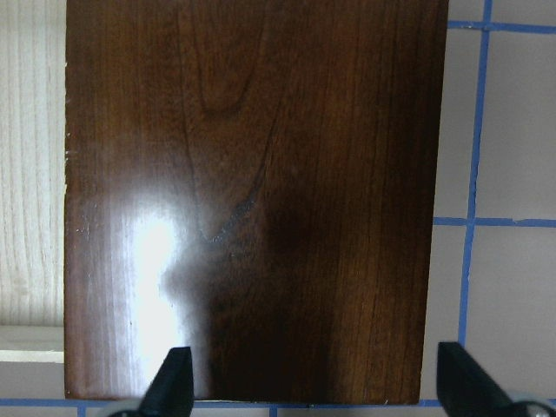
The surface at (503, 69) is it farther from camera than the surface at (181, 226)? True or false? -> true
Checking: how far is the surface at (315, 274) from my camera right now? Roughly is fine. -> 293 mm
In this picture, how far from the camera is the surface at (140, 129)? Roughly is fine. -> 279 mm
